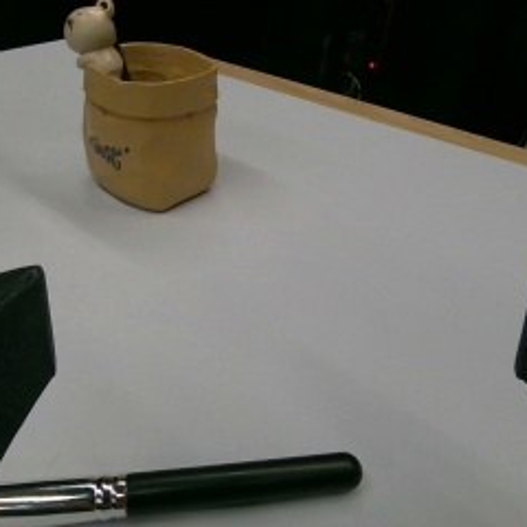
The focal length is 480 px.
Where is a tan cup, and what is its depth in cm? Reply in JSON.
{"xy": [150, 115], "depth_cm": 24.9}
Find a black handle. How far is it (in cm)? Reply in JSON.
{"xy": [275, 479], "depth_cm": 14.5}
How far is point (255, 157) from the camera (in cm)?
35.1
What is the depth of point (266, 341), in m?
0.207
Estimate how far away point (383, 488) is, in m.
0.157
